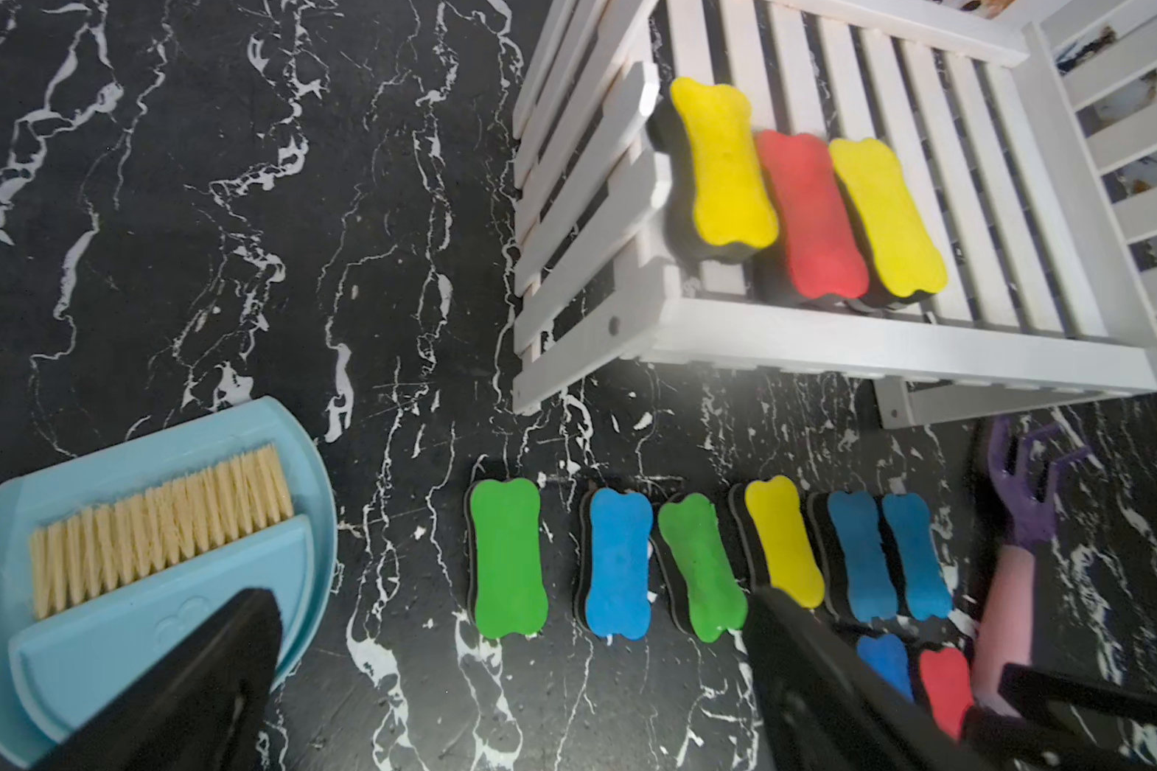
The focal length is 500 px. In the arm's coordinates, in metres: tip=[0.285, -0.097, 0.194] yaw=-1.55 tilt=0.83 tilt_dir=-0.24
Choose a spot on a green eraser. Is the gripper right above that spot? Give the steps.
Green eraser: at (503, 506)
Going straight down, the gripper lands at: (423, 551)
Gap right in the image ~ 0.039 m
Gap up in the image ~ 0.021 m
Image right, in the arm's axes = (cos(yaw), sin(yaw)) = (cos(-1.55), sin(-1.55)) = (0.021, -1.000)
Image up, in the arm's axes = (-sin(yaw), cos(yaw)) = (1.000, 0.021)
Move = gap right * image right + gap up * image up = 0.039 * (0.021, -1.000) + 0.021 * (1.000, 0.021) = (0.022, -0.039) m
New position = tip + move = (0.285, -0.097) + (0.022, -0.039) = (0.307, -0.136) m
Length of the move = sqrt(0.022**2 + (-0.039)**2) = 0.045 m
Lined up (within 0.02 m)? 0.045 >= 0.02, so no
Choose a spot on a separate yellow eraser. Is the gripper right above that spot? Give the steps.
Separate yellow eraser: at (911, 270)
Going straight down, the gripper lands at: (423, 551)
Gap right in the image ~ 0.174 m
Gap up in the image ~ 0.104 m
Image right, in the arm's axes = (cos(yaw), sin(yaw)) = (cos(-1.55), sin(-1.55)) = (0.021, -1.000)
Image up, in the arm's axes = (-sin(yaw), cos(yaw)) = (1.000, 0.021)
Move = gap right * image right + gap up * image up = 0.174 * (0.021, -1.000) + 0.104 * (1.000, 0.021) = (0.108, -0.172) m
New position = tip + move = (0.285, -0.097) + (0.108, -0.172) = (0.393, -0.269) m
Length of the move = sqrt(0.108**2 + (-0.172)**2) = 0.203 m
Lined up (within 0.02 m)? 0.203 >= 0.02, so no
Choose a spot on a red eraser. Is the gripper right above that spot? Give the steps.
Red eraser: at (827, 267)
Going straight down, the gripper lands at: (423, 551)
Gap right in the image ~ 0.131 m
Gap up in the image ~ 0.100 m
Image right, in the arm's axes = (cos(yaw), sin(yaw)) = (cos(-1.55), sin(-1.55)) = (0.021, -1.000)
Image up, in the arm's axes = (-sin(yaw), cos(yaw)) = (1.000, 0.021)
Move = gap right * image right + gap up * image up = 0.131 * (0.021, -1.000) + 0.100 * (1.000, 0.021) = (0.103, -0.129) m
New position = tip + move = (0.285, -0.097) + (0.103, -0.129) = (0.388, -0.226) m
Length of the move = sqrt(0.103**2 + (-0.129)**2) = 0.165 m
Lined up (within 0.02 m)? 0.165 >= 0.02, so no
